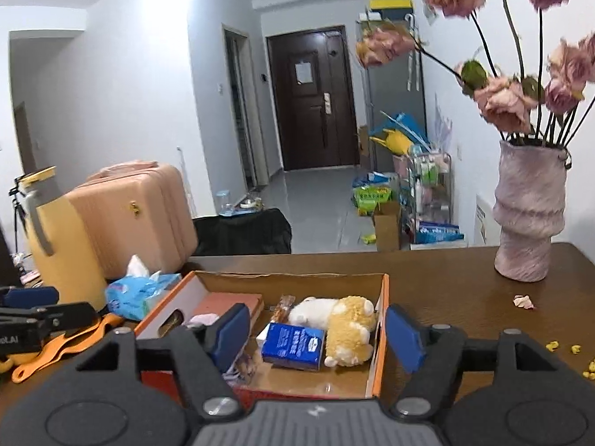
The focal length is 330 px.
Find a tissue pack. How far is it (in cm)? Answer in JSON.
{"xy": [293, 345], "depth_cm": 39.8}
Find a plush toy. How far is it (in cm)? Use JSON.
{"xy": [343, 320], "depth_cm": 40.5}
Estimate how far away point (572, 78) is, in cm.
27.4
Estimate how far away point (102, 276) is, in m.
0.584
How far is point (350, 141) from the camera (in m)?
4.659
